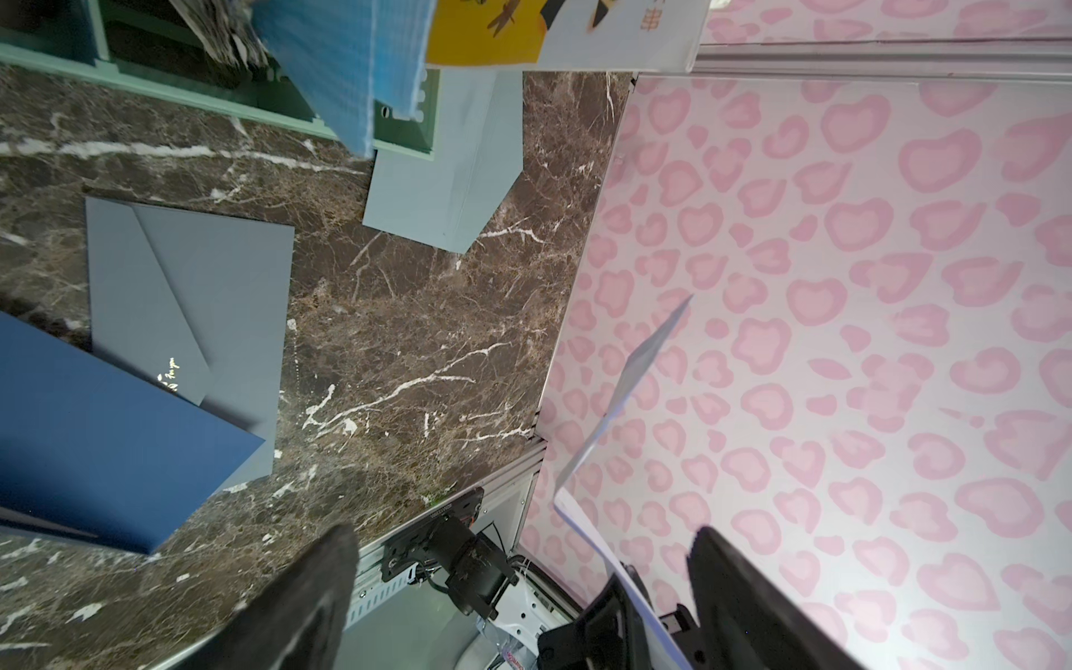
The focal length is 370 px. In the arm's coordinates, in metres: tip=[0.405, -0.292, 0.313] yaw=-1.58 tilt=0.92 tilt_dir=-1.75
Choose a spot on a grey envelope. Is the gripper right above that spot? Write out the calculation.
Grey envelope: pixel (187, 273)
Spot straight below the gripper: (163, 252)
Error right in the picture ≈ 0.006 m
Error up in the picture ≈ -0.017 m
Picture right, in the arm's axes = (cos(yaw), sin(yaw)) = (cos(-1.58), sin(-1.58)) = (-0.009, -1.000)
Picture up, in the arm's axes = (-sin(yaw), cos(yaw)) = (1.000, -0.009)
Move = error right × picture right + error up × picture up = 0.006 × (-0.009, -1.000) + (-0.017) × (1.000, -0.009) = (-0.017, -0.006) m
New position = tip + move = (0.405, -0.292) + (-0.017, -0.006) = (0.388, -0.298) m
Length of the move = √((-0.017)² + (-0.006)²) = 0.018 m
Lined up (within 0.02 m)? 0.018 < 0.02, so yes
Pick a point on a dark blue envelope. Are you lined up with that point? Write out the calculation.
Dark blue envelope: pixel (117, 456)
Spot straight below the gripper: (163, 252)
Error right in the picture ≈ -0.078 m
Error up in the picture ≈ -0.115 m
Picture right, in the arm's axes = (cos(yaw), sin(yaw)) = (cos(-1.58), sin(-1.58)) = (-0.009, -1.000)
Picture up, in the arm's axes = (-sin(yaw), cos(yaw)) = (1.000, -0.009)
Move = error right × picture right + error up × picture up = -0.078 × (-0.009, -1.000) + (-0.115) × (1.000, -0.009) = (-0.114, 0.079) m
New position = tip + move = (0.405, -0.292) + (-0.114, 0.079) = (0.291, -0.213) m
Length of the move = √((-0.114)² + 0.079²) = 0.139 m
Lined up (within 0.02 m)? 0.139 ≥ 0.02, so no
